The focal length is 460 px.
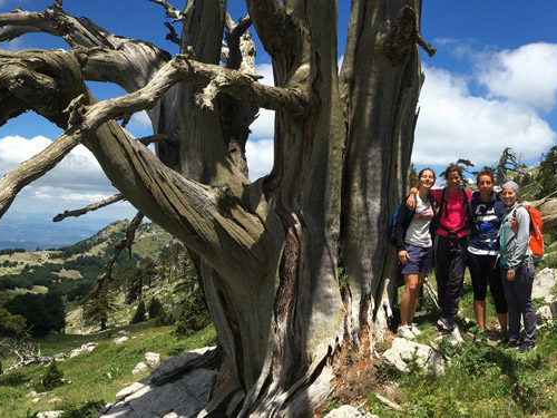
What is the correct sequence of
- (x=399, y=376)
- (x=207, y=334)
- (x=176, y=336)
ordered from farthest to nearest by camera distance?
(x=176, y=336) → (x=207, y=334) → (x=399, y=376)

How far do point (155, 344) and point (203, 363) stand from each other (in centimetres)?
1298

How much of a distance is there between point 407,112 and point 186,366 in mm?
6430

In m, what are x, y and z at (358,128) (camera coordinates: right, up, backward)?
(1.13, 1.17, -6.99)

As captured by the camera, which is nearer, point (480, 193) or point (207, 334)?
point (480, 193)

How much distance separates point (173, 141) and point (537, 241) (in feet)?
17.3

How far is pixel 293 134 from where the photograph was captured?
271 inches

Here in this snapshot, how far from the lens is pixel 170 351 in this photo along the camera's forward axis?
662 inches

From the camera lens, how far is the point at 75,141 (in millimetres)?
3771

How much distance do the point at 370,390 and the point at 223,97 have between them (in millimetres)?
4681

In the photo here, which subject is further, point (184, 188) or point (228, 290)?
point (228, 290)

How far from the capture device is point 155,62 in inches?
282

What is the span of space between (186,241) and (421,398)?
11.4ft

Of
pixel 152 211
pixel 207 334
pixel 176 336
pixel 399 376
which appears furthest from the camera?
pixel 176 336

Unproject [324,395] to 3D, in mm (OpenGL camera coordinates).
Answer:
(596, -2522, -6418)

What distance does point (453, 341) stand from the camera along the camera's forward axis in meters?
6.94

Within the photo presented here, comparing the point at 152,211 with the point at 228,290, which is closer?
the point at 152,211

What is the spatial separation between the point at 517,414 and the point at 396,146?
377cm

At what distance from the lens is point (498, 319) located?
7726 mm

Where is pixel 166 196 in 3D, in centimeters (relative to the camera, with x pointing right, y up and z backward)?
(-141, 15, -564)

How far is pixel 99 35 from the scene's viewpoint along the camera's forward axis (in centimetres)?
735

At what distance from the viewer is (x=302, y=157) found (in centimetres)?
688

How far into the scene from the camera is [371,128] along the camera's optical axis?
23.1 ft
